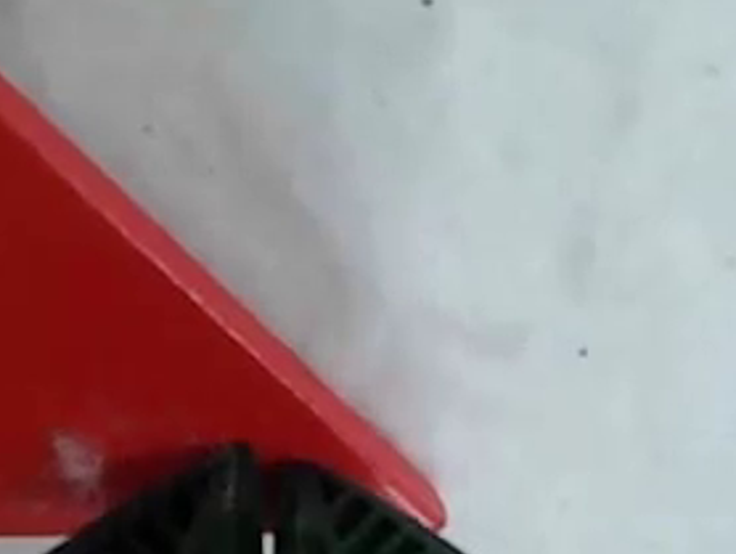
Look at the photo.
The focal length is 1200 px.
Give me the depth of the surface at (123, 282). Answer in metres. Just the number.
0.117
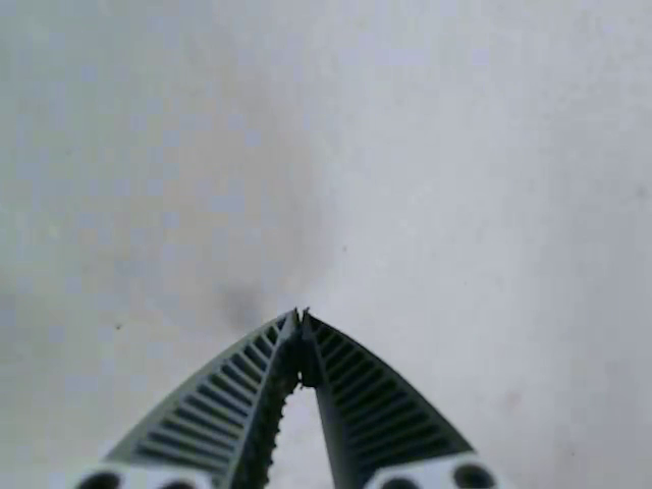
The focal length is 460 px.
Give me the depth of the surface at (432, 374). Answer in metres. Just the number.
0.141
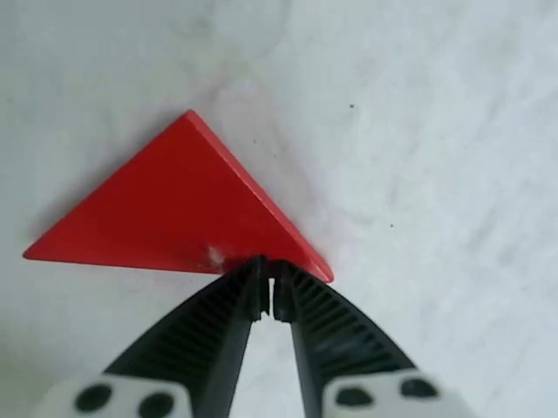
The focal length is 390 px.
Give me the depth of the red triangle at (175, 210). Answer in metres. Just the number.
0.114
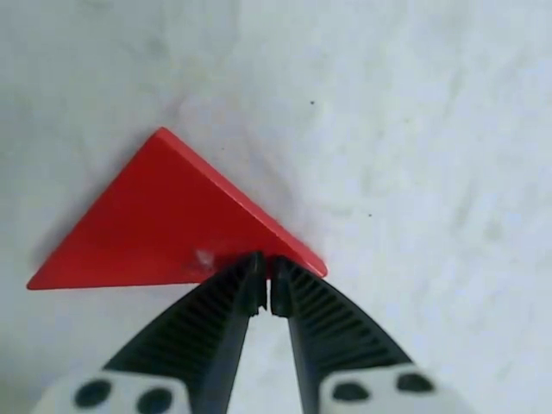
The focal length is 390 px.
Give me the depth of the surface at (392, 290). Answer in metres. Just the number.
0.135
